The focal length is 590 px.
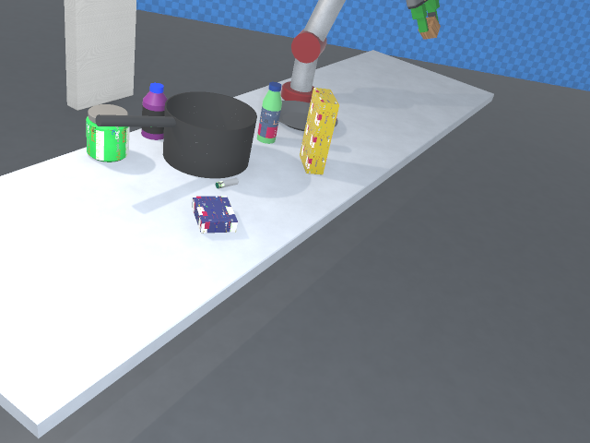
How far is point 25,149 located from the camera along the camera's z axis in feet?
8.107

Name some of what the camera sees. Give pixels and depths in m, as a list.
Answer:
- jar (107, 137): 1.197 m
- box (214, 214): 1.095 m
- bottle (154, 109): 1.314 m

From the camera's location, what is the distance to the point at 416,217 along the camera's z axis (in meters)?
2.604

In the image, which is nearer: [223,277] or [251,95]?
[223,277]

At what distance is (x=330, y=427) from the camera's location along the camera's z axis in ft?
5.161

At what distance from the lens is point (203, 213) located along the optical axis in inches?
42.95

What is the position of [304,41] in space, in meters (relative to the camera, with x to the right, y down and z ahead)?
(0.027, -0.492, 1.604)

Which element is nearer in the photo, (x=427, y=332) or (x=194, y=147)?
(x=194, y=147)

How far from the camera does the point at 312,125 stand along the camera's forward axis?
131.8 centimetres

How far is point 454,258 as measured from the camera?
93.70 inches

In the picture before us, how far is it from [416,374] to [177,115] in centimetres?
106.2

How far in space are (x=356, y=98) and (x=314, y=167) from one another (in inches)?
22.48

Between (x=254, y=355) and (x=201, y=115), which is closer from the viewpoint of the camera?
(x=201, y=115)

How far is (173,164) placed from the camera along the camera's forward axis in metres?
1.261

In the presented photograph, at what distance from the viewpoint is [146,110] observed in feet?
4.331

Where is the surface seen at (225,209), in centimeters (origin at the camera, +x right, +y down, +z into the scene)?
(-13.3, -2.2, 111.5)

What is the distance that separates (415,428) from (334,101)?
93.6 centimetres

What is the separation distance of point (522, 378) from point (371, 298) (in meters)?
0.548
